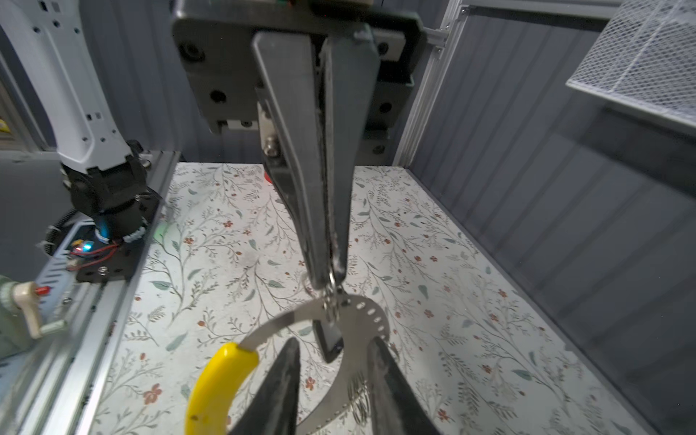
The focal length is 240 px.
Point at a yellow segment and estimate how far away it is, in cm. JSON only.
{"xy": [228, 363], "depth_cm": 8.0}
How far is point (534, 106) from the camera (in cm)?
51.9
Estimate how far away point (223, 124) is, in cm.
12.3
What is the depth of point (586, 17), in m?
0.433
